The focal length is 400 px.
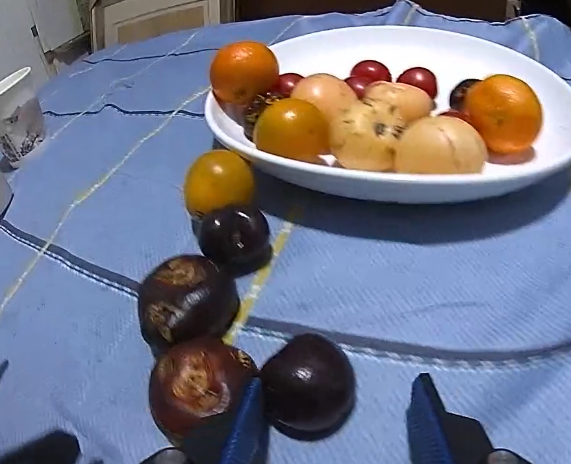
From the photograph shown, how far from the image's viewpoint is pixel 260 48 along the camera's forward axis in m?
0.248

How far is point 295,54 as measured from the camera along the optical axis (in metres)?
0.328

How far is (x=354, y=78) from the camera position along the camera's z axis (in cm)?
25.4

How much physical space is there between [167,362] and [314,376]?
2.11 inches

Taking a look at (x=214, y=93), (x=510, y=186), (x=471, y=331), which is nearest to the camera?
(x=471, y=331)

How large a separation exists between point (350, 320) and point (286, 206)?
0.080m

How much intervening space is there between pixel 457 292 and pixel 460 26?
1.397 ft

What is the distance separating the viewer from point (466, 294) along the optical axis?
15.6 centimetres

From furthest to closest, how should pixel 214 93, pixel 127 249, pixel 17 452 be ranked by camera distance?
pixel 214 93, pixel 127 249, pixel 17 452

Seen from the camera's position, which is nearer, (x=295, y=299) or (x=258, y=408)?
(x=258, y=408)

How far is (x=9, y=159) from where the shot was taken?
337 millimetres

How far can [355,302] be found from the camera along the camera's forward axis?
0.164 m

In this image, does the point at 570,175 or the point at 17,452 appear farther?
the point at 570,175

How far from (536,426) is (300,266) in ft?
0.397

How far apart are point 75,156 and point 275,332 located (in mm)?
271

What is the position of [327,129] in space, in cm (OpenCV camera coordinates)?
(2.1, -5.3, 20.3)

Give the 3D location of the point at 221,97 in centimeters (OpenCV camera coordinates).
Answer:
(-4.4, -9.1, 25.9)

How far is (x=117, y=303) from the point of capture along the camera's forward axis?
0.186 m

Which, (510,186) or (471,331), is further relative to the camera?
(510,186)

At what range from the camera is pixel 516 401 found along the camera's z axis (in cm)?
11.2

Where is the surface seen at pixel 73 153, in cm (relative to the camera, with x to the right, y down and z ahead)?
(-19.5, -7.6, 32.7)

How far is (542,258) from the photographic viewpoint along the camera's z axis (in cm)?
16.1

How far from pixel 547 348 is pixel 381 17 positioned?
1.640ft
